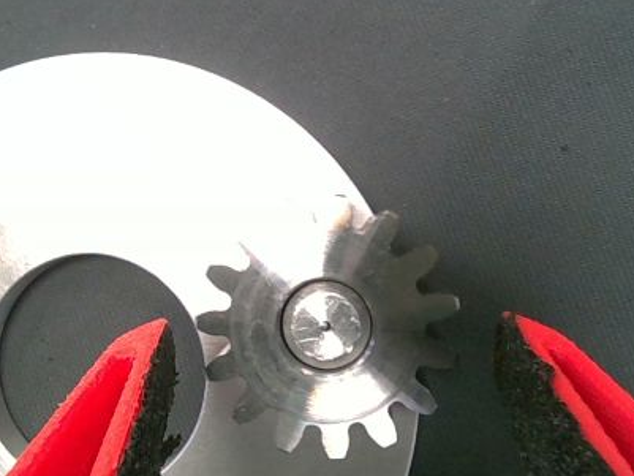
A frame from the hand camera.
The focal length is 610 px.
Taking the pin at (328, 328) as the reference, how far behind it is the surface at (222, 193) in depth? Close to 0.029 meters.
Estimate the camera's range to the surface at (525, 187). About 0.129 meters from the camera.
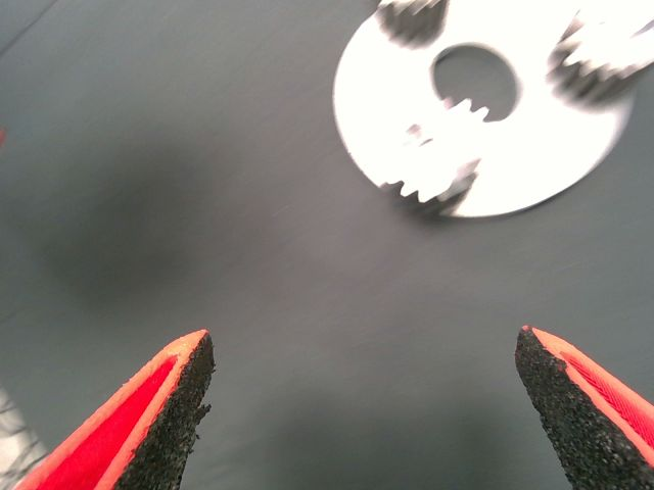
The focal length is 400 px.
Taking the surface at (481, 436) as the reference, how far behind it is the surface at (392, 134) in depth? Close to 0.029 meters.
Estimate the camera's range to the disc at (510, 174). About 0.188 meters from the camera.
